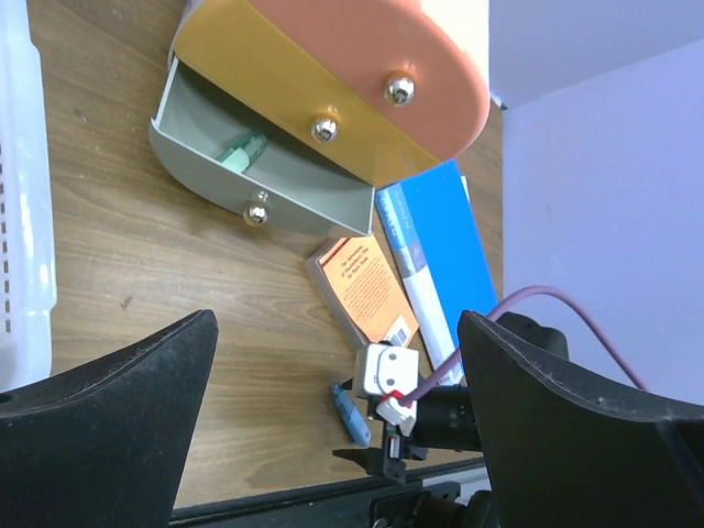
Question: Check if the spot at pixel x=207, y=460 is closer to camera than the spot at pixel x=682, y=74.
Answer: yep

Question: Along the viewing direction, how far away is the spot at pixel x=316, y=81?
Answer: approximately 302 millimetres

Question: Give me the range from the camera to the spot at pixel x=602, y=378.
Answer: approximately 89 millimetres

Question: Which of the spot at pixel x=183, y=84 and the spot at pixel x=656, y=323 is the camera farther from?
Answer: the spot at pixel x=656, y=323

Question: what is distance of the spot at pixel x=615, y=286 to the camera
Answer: approximately 755 millimetres

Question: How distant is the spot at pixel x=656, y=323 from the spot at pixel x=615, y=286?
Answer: approximately 87 millimetres

